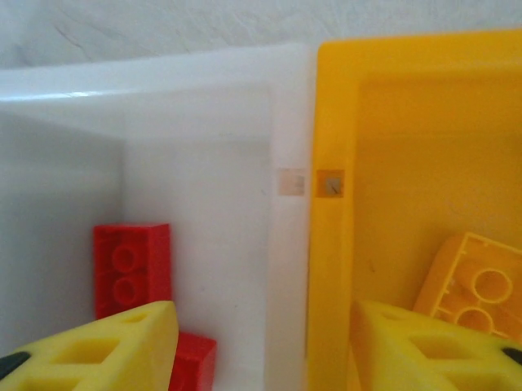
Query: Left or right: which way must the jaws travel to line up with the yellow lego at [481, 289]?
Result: right
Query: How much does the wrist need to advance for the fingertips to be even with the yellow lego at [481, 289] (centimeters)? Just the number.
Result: 2.6
